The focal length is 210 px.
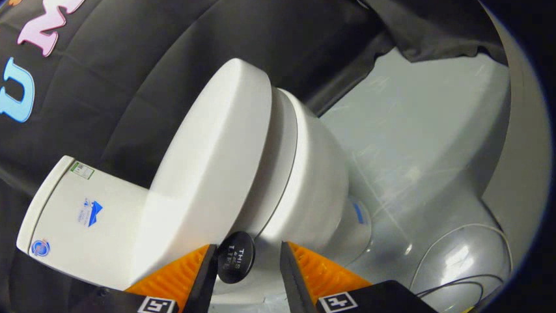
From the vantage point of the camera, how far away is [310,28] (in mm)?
695

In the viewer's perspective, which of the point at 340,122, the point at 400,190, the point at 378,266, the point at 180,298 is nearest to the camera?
the point at 180,298

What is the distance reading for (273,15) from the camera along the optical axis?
23.98 inches

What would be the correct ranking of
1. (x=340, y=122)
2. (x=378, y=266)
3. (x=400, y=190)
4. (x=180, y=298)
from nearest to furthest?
(x=180, y=298)
(x=378, y=266)
(x=400, y=190)
(x=340, y=122)

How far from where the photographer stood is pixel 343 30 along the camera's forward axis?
752 mm

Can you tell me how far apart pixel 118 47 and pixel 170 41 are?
7.70 inches

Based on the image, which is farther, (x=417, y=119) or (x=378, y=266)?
(x=417, y=119)

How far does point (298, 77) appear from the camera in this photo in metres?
0.828

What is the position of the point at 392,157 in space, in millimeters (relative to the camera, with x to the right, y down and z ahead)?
(436, 5, 709)

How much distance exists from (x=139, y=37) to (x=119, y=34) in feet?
0.279

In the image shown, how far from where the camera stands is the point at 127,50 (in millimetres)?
484

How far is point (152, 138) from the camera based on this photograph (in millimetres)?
732

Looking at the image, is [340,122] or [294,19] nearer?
[294,19]

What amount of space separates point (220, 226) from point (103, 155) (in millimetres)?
881

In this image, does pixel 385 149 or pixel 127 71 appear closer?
pixel 127 71

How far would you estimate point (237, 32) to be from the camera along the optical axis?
2.008 feet

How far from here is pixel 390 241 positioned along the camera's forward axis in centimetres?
54.0

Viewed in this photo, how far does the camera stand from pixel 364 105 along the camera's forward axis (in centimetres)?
93.6

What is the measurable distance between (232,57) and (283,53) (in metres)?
0.203

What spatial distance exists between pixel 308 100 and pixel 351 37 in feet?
1.470

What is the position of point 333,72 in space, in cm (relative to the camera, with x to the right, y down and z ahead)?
(28.6, -47.1, 93.8)

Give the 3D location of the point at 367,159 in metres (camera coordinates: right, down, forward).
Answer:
(0.360, 0.014, 0.785)

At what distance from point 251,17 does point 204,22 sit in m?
0.172
